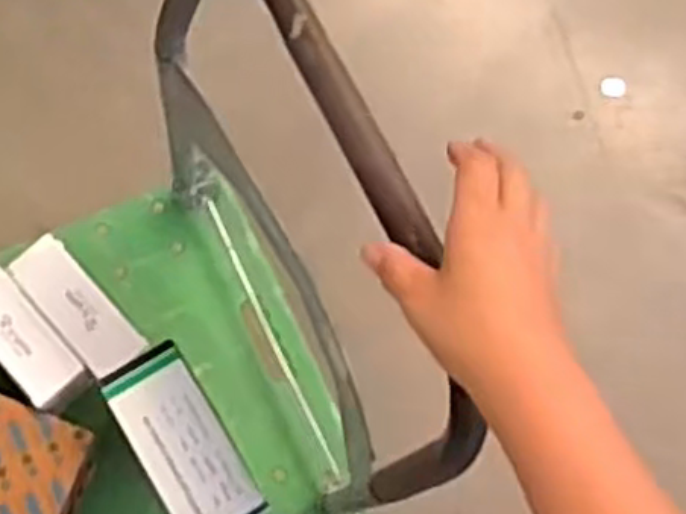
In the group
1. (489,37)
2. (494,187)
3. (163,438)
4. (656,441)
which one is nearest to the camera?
(494,187)

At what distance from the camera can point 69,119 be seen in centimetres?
147.3

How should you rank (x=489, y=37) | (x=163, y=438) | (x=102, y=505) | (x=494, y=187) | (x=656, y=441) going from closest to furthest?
(x=494, y=187) → (x=163, y=438) → (x=102, y=505) → (x=656, y=441) → (x=489, y=37)

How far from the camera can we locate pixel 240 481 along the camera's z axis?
3.356ft

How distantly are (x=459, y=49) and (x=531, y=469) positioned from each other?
3.674 feet

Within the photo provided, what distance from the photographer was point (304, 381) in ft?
4.027

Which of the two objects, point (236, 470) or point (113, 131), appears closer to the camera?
point (236, 470)

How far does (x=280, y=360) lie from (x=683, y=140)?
69.6 cm

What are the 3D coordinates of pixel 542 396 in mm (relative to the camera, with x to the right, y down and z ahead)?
(87, 61, 487)

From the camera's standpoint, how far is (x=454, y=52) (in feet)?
5.010

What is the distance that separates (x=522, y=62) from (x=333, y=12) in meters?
0.295

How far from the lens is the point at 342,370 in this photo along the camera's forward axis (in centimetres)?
123.1

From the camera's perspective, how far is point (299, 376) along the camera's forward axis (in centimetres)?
123.0

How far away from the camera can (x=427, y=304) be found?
0.542m

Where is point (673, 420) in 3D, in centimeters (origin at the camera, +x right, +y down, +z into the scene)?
(40.0, 19.9, 136.6)

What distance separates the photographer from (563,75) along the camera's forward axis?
149.4 cm

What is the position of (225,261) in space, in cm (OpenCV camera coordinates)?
(-13.9, 0.5, 125.1)

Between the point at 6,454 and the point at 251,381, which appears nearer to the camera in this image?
the point at 6,454

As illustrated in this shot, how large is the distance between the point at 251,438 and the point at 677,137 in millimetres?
749

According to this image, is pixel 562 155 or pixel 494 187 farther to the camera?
pixel 562 155

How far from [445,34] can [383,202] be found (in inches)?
36.25

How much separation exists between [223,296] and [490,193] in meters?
0.733

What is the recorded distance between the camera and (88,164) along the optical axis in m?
1.456
